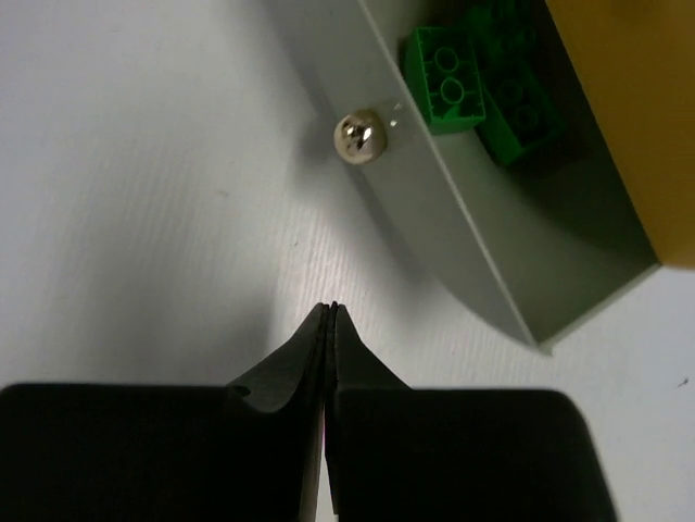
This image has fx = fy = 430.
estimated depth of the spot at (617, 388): 27.8cm
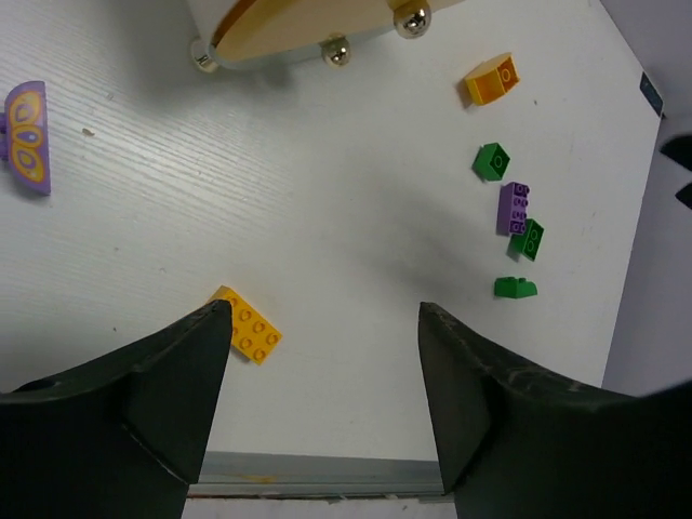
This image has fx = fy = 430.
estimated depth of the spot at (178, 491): 10.4cm
